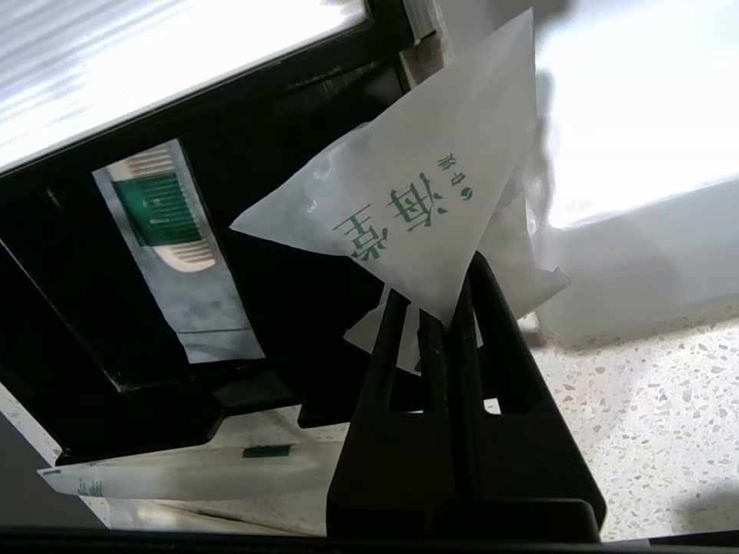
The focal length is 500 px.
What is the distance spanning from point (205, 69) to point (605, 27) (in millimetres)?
130

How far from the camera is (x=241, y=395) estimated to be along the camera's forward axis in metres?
0.223

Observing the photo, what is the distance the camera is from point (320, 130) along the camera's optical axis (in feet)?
0.583

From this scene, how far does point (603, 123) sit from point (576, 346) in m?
0.095

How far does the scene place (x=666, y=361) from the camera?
0.683 feet

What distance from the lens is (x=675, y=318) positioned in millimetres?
200

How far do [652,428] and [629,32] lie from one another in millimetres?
173

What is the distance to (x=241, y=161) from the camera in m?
0.188

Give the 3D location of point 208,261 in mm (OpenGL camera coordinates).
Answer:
(-66, 6, -212)

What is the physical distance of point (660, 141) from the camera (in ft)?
0.570

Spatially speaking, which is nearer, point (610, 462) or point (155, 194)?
point (155, 194)

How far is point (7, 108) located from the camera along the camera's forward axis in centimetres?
14.2

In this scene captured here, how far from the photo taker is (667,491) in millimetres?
241

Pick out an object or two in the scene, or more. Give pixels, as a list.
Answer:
- flat white packet (414,208)

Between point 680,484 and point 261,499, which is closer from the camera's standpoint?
point 680,484

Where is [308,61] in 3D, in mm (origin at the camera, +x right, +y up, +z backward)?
(-14, 51, -121)

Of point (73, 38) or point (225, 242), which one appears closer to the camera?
point (73, 38)

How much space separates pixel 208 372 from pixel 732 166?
236 mm
